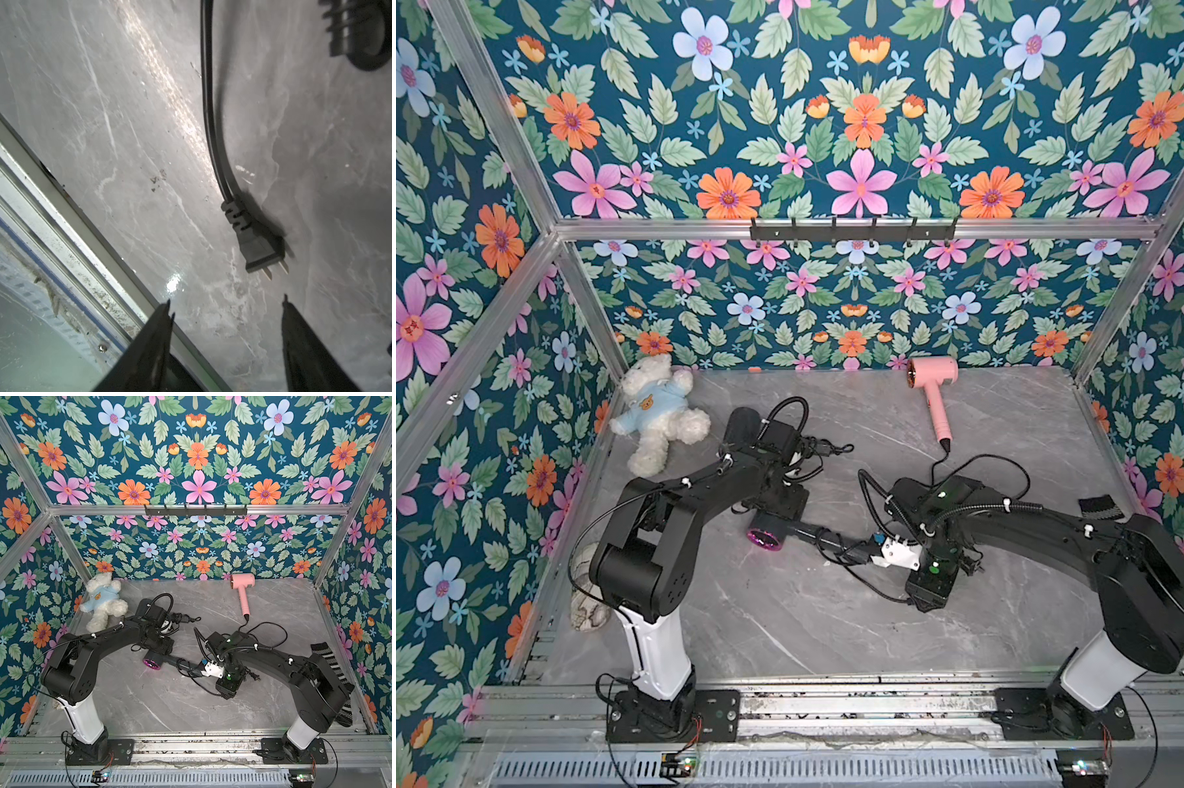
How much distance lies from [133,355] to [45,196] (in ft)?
0.49

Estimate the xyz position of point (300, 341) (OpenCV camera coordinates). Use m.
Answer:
(0.034, 0.044, 0.069)

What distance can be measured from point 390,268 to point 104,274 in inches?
8.25

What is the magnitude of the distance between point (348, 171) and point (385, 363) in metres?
0.16

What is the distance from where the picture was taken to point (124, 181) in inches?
5.93

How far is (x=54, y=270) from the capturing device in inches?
8.59

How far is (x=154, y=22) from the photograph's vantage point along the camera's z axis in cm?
10.4

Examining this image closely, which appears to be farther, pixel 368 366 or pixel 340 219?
pixel 368 366

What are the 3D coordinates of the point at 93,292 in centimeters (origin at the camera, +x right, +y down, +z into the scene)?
(-9.2, 8.2, 21.4)

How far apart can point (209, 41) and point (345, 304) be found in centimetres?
17.2

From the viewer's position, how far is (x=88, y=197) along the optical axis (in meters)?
0.17

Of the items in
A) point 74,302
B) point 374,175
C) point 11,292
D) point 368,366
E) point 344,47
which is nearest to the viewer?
point 344,47

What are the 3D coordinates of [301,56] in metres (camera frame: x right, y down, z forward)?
(0.047, -0.057, 0.091)

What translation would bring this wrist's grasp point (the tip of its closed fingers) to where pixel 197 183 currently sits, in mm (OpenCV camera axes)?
(-9, -56, 39)

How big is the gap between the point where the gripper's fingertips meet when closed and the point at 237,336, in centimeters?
11.7

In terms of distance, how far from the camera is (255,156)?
0.12 m

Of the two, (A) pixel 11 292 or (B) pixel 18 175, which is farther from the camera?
(A) pixel 11 292

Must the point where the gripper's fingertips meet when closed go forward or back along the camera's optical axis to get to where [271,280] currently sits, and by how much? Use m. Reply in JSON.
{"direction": "forward", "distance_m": 0.056}

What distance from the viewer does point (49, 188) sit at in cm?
17.4

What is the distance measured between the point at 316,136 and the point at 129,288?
183 millimetres

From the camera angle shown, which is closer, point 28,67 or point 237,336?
point 28,67

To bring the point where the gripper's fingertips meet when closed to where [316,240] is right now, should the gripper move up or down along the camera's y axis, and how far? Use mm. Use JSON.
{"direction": "up", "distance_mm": 23}

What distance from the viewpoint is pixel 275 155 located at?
11.3cm

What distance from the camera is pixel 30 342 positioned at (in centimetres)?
30.1

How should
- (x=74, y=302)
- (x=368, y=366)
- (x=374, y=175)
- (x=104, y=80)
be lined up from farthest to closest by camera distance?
(x=74, y=302), (x=368, y=366), (x=104, y=80), (x=374, y=175)

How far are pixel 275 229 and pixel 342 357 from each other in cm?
12.5

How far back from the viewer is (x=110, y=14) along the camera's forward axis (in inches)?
4.27
